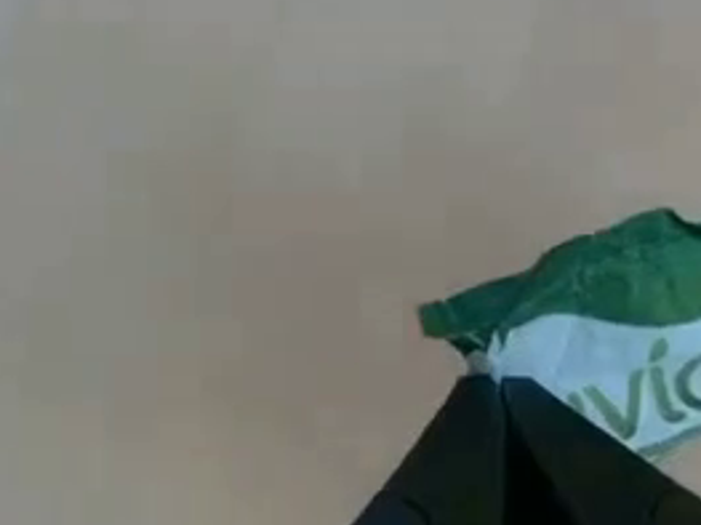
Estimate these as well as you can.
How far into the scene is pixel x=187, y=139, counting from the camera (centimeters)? About 15.5 centimeters.
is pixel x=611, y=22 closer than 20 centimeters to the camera Yes
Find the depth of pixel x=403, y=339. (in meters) That's 0.165 meters.
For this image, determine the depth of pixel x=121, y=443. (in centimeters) It's about 15.9 centimeters away.
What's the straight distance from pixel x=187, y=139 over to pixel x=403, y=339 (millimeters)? Roughly 54 millimeters.
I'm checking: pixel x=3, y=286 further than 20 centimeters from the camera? No
